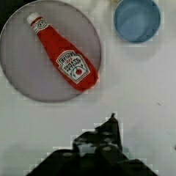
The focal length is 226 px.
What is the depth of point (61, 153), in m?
0.10
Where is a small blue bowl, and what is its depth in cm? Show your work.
Position in the image: (137, 20)
Opposite edges: (114, 21), (160, 21)
Size in the image = 160 - 114 = 46 px
Actual size ≈ 11.0 cm
Depth = focal length · actual size / size in the image = 226 · 11.0 / 46 = 54.0 cm
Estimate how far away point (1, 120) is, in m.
0.56
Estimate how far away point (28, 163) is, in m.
0.56
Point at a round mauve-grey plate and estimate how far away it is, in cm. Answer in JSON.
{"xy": [20, 69], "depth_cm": 54.8}
